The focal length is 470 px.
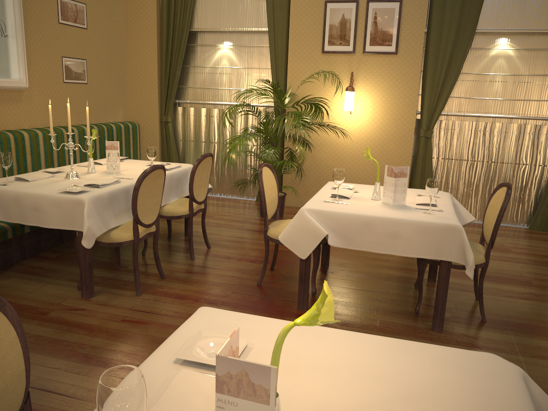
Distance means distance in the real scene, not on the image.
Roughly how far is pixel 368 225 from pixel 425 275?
1.38 m

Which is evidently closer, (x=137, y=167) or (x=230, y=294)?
(x=230, y=294)

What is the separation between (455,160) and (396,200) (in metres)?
3.04

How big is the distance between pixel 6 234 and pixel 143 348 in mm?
1935

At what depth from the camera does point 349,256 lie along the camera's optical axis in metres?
4.55

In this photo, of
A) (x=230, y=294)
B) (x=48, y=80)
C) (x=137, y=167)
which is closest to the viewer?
(x=230, y=294)

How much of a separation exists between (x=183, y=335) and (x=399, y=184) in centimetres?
226

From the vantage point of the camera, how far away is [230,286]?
3.74m

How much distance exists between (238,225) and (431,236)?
9.35 ft

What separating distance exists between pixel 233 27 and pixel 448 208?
4234mm

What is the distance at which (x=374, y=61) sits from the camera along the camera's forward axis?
5.82 metres

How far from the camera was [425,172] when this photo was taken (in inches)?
235

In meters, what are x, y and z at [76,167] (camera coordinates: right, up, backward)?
(-1.82, 0.35, -4.37)

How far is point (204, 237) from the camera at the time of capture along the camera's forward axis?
457 centimetres

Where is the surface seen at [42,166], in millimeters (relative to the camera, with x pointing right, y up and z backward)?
(-2486, 423, -5098)

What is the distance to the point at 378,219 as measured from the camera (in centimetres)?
303

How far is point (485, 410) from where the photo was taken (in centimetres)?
116

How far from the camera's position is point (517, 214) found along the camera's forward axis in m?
5.90

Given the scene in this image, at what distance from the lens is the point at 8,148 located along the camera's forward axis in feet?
15.2

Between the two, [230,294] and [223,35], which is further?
[223,35]

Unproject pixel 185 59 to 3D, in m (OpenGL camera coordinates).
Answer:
(-1.25, 2.07, -6.72)

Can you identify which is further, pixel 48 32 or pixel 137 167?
pixel 48 32

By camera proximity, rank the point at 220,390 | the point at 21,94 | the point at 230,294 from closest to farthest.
the point at 220,390
the point at 230,294
the point at 21,94
